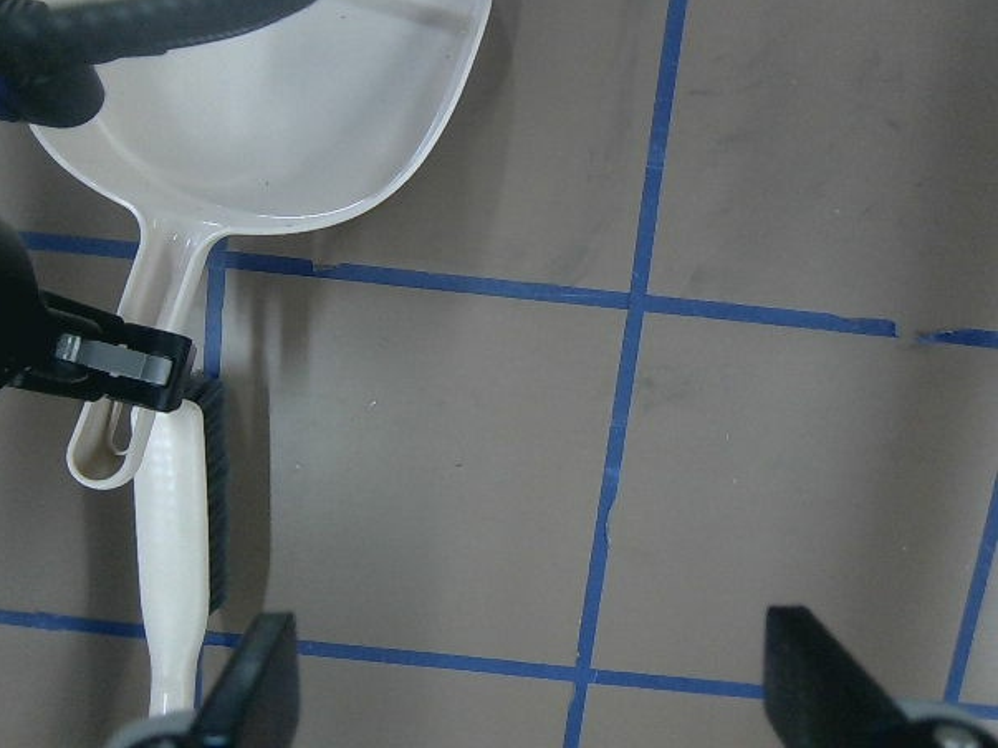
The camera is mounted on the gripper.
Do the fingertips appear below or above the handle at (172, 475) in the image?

below

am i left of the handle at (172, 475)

no

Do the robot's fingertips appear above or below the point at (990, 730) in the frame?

above

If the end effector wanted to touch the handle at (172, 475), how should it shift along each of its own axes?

left by 17.2 cm, down by 3.1 cm, forward by 24.7 cm

